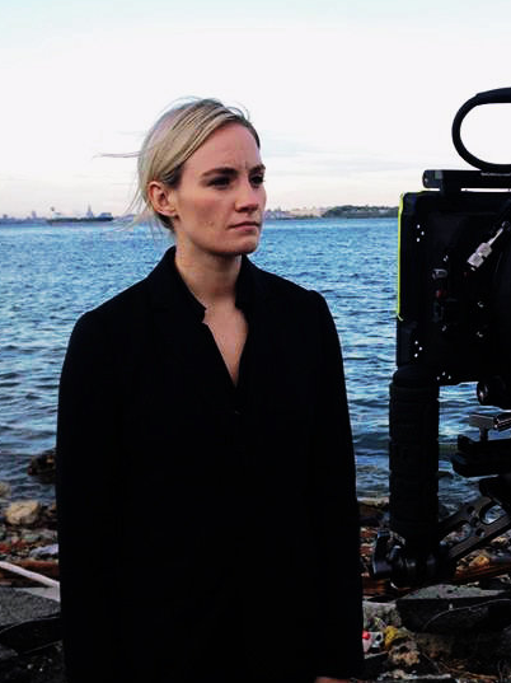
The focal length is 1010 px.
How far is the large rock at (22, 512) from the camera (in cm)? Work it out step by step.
Edge pixels: (2, 512), (40, 512)
Actual size: about 39.2 cm
Size in the image = 40 - 2 = 38 px
Distance = focal length * actual size / size in the image = 1010 * 39.2 / 38 = 1041.9 cm
